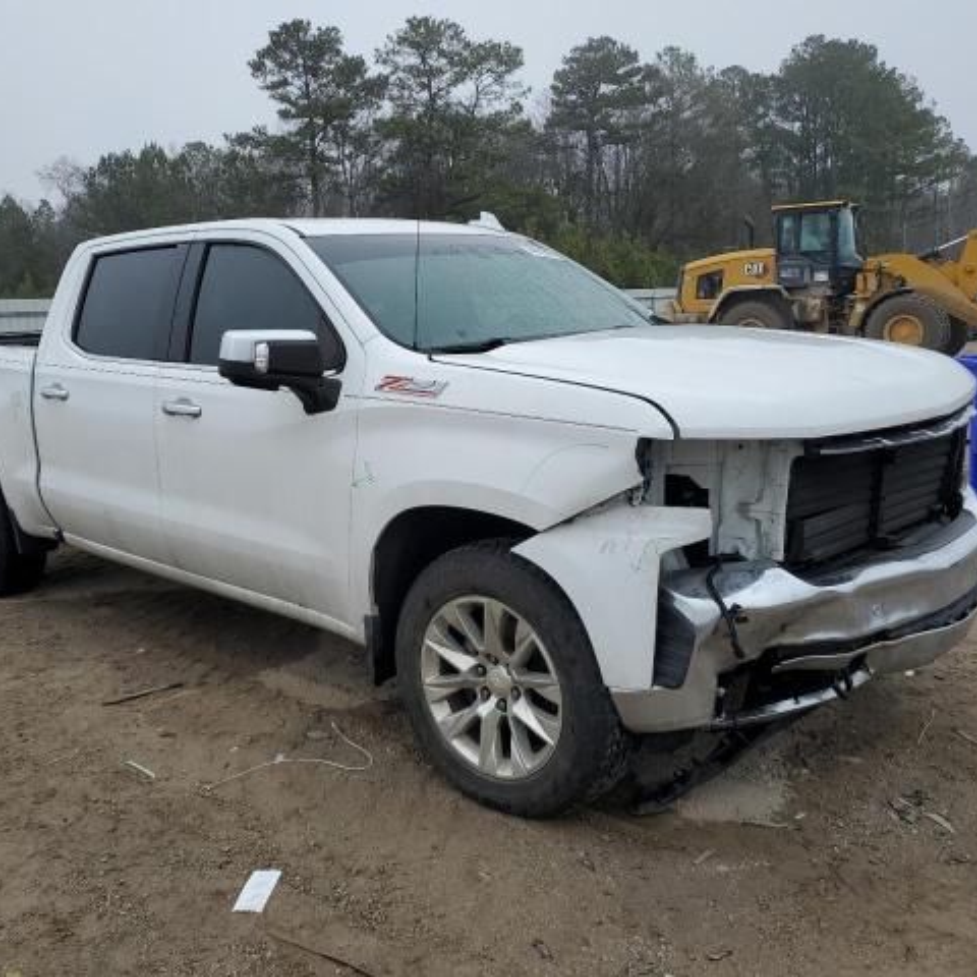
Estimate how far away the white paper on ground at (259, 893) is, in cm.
311.9
